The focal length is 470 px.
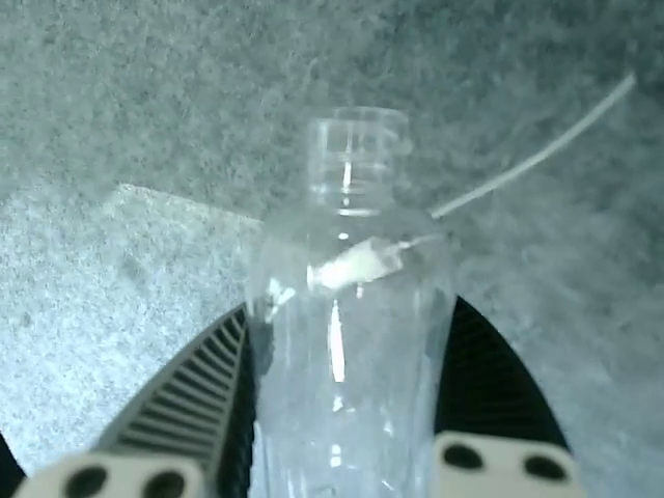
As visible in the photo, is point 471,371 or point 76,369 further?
point 76,369

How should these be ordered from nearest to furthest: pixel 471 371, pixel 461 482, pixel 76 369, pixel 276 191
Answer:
pixel 461 482 → pixel 471 371 → pixel 276 191 → pixel 76 369

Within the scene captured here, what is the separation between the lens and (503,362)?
0.101 metres

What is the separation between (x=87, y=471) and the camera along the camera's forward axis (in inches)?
2.91

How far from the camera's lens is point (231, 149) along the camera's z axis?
0.759ft

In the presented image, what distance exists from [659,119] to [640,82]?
1.5 centimetres

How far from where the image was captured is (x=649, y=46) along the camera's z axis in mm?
165

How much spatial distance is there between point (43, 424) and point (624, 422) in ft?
1.171

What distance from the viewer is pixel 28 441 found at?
34.2 centimetres

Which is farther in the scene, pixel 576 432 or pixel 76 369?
pixel 76 369

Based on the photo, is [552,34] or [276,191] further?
[276,191]

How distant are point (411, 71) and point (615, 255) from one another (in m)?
0.109

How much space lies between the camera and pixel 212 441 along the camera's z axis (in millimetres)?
83

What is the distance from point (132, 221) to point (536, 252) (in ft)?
0.686

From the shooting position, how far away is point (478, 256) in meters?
0.200

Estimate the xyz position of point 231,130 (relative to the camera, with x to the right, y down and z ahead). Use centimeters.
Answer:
(-4.8, -5.9, 22.9)

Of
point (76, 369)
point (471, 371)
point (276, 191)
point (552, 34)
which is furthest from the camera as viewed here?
point (76, 369)

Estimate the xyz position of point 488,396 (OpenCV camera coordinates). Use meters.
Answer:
(0.031, 0.028, 0.091)

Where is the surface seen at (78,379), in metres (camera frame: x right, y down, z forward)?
(-0.165, 0.083, 0.308)

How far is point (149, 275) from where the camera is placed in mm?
267

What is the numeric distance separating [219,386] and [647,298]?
170mm

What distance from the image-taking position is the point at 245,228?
238 mm

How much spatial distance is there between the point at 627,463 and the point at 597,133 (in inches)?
5.46
